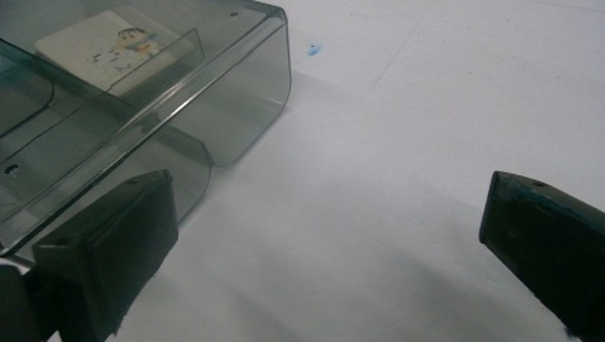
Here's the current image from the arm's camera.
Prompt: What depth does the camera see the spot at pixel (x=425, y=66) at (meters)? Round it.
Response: 0.18

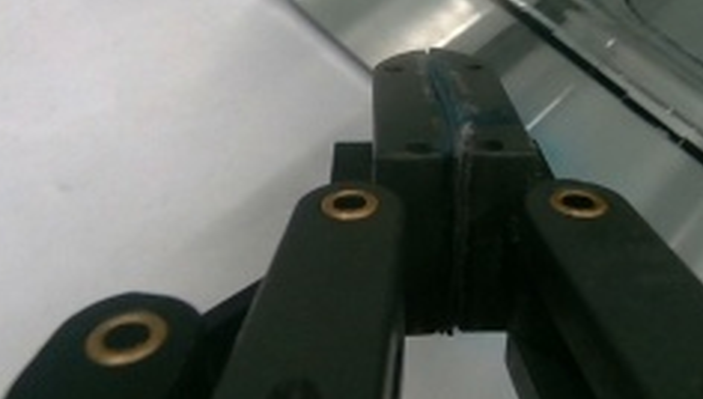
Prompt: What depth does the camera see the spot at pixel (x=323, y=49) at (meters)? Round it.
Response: 0.15

